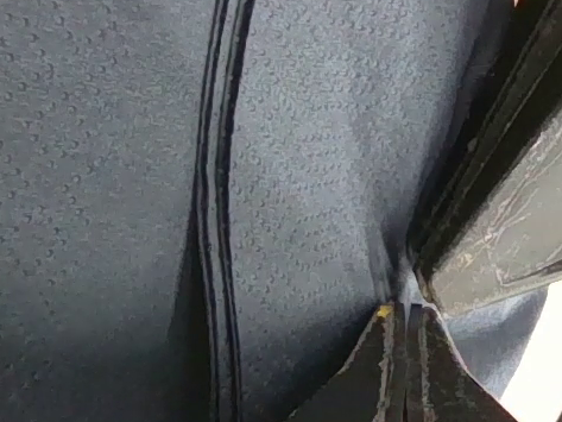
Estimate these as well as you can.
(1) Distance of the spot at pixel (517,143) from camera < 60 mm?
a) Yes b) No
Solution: b) No
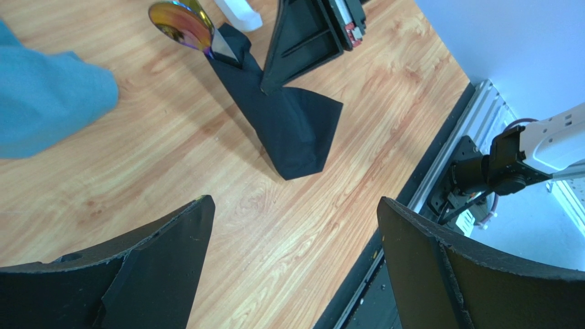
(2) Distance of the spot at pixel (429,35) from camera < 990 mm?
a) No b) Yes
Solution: b) Yes
